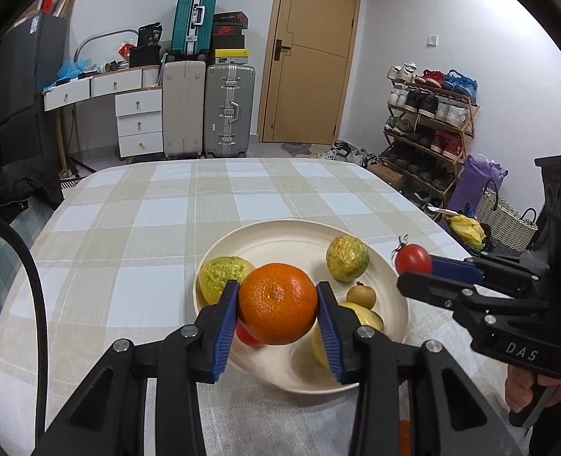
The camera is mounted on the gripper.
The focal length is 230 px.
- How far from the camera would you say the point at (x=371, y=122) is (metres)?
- Maybe 2.266 m.
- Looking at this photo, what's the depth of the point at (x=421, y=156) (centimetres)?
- Around 167.9 cm.
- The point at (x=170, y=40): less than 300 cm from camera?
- yes
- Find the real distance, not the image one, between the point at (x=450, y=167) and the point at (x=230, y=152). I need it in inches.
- Close to 70.4 in.
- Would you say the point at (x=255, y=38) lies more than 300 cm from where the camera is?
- no
